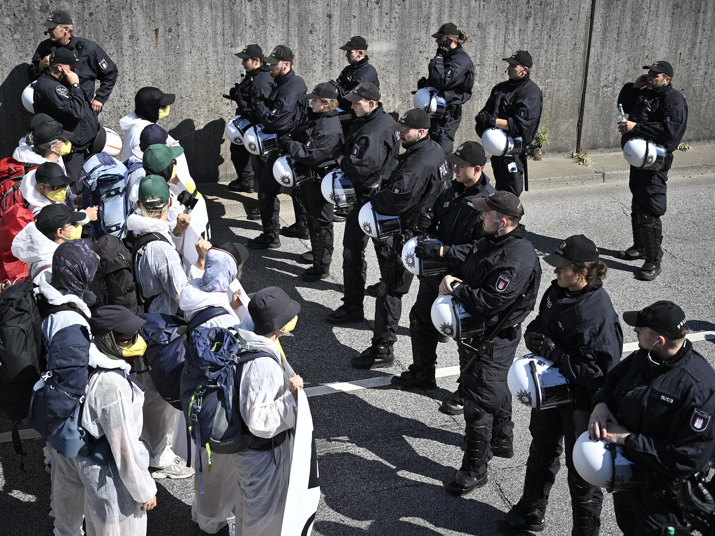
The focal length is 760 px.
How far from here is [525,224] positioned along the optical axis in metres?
10.1

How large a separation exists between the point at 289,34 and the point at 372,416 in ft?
20.4

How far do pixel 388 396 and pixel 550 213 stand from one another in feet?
16.2

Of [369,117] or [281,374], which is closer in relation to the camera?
[281,374]

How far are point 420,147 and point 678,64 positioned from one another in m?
7.67

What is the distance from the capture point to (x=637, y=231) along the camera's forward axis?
8.88 m

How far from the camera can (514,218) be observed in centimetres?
507

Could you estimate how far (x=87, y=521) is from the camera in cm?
424

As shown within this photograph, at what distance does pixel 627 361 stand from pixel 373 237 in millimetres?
3044

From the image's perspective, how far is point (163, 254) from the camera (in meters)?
5.30

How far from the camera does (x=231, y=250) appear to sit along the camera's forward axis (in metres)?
5.22

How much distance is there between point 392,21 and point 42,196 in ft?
21.0

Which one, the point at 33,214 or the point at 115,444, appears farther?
the point at 33,214

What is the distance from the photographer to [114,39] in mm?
9632

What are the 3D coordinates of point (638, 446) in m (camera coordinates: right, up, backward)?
(1.40, -0.89, -3.82)

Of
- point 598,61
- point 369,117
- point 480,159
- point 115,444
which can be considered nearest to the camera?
point 115,444

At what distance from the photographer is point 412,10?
10889 mm

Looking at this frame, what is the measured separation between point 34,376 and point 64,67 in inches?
199

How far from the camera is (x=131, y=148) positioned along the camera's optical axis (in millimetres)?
7488

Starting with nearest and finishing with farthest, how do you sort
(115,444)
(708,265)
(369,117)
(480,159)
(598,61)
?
(115,444)
(480,159)
(369,117)
(708,265)
(598,61)

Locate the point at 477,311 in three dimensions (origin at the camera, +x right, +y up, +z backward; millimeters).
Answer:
(808, -293, -5106)

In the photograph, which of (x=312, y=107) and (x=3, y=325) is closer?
(x=3, y=325)

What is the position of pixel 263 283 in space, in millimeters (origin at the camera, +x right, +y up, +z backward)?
(-1019, -167, -8213)
